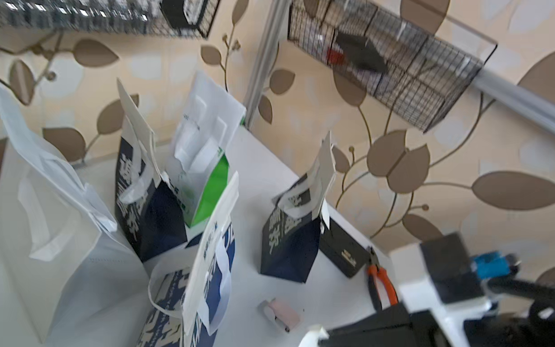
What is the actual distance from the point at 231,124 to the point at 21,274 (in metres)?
0.38

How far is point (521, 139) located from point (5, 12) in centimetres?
82.1

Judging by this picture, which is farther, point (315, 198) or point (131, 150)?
point (315, 198)

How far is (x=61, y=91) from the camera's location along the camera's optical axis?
0.55 meters

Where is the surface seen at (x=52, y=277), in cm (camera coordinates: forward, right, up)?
(34.5, -27.7, -12.0)

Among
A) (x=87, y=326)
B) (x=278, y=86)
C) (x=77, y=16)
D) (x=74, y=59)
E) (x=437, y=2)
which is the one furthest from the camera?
(x=278, y=86)

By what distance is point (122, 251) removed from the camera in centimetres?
37.7

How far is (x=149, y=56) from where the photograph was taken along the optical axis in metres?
0.65

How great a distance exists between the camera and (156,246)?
51.9 cm

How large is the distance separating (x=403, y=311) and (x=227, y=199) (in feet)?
0.69

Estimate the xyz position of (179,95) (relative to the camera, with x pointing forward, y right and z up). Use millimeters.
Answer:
(773, -252, 182)

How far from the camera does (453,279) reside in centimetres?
18.1

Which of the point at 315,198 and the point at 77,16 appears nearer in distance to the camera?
the point at 77,16

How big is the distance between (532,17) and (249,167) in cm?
62.2

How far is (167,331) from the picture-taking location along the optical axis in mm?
324

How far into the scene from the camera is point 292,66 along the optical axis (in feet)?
2.93

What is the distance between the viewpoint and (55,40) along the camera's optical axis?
50.0 centimetres

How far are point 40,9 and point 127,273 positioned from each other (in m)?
0.32

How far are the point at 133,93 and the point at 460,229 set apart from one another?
0.80m

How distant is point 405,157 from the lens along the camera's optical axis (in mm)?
763

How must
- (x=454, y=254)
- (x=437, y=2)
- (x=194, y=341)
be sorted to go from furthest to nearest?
(x=437, y=2)
(x=194, y=341)
(x=454, y=254)

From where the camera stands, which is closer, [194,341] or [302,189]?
[194,341]

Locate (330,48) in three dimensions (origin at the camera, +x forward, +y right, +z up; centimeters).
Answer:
(67.0, 11.0, 24.3)
